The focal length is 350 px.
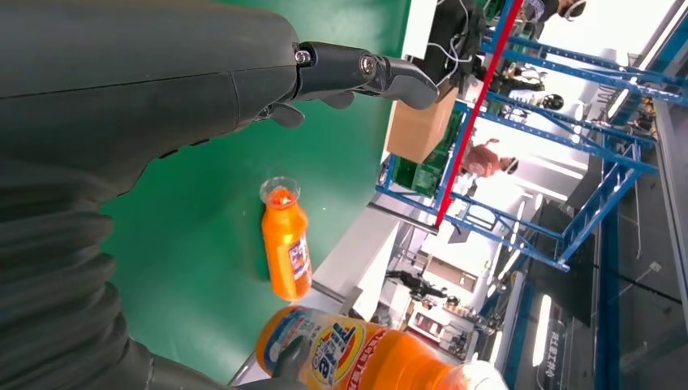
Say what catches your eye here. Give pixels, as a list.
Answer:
- held bottle (358, 357)

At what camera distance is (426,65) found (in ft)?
2.92
